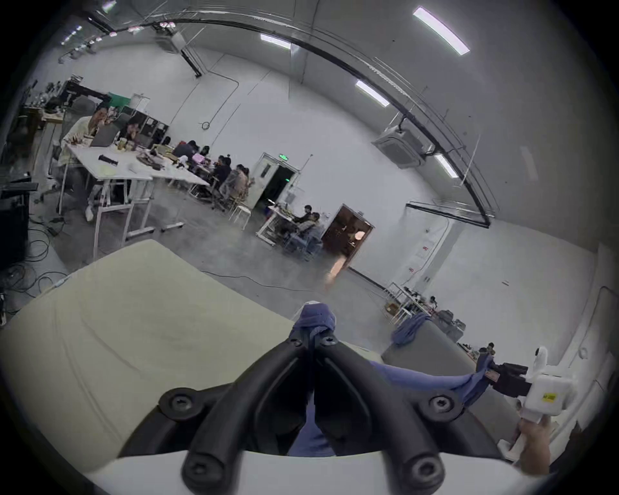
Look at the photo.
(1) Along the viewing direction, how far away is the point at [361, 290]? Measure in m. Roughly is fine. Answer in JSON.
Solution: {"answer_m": 5.7}
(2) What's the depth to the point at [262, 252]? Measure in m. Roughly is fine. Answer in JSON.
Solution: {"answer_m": 3.6}
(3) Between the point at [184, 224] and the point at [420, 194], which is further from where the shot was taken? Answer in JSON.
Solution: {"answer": "point at [420, 194]"}
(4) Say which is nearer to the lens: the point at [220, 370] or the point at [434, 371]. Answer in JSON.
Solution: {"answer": "point at [220, 370]"}
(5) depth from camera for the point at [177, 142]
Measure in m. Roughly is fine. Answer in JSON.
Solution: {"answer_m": 5.3}
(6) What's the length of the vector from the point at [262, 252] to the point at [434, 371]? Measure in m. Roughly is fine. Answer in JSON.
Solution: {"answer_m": 3.3}
